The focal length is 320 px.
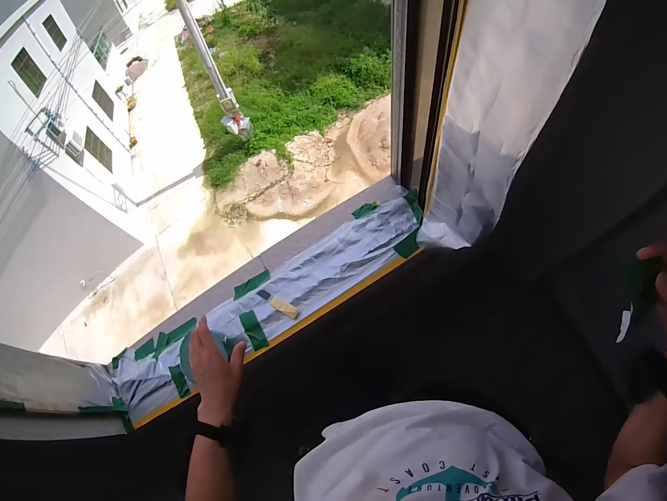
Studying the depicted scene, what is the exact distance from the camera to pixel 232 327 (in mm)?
679

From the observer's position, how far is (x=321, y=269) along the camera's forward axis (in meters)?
0.702

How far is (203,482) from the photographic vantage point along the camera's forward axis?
1.138 ft

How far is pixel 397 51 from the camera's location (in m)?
0.419

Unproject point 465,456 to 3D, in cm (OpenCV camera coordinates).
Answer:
(13.9, 23.9, 29.2)

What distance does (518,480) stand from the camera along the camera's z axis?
0.805ft

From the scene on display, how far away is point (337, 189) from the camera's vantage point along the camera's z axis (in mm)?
7935

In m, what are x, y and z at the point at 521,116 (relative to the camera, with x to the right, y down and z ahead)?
(0.168, -0.125, 0.240)

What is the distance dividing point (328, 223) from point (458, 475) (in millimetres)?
609

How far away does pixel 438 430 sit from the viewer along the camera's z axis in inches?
13.88

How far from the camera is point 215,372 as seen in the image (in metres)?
0.459

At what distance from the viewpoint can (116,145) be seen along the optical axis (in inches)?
369.82

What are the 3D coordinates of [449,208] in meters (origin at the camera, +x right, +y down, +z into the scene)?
(0.208, -0.076, 0.556)

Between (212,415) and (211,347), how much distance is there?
109 millimetres
